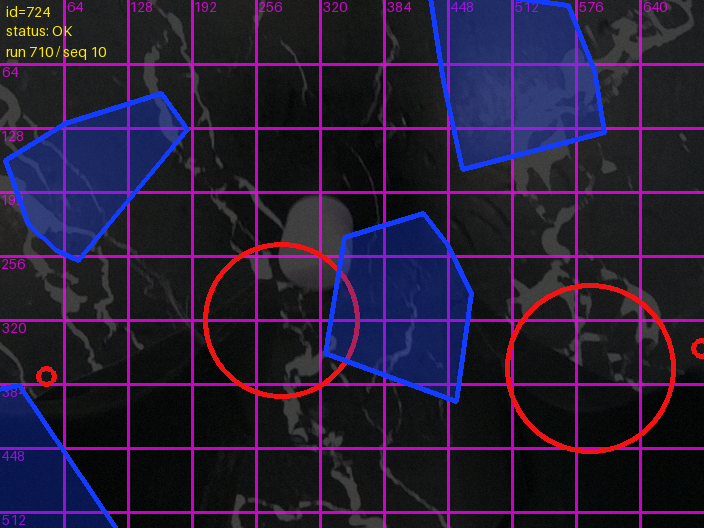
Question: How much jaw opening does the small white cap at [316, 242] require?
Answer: 2.0 cm.

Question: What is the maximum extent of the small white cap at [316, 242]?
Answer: 2.9 cm.

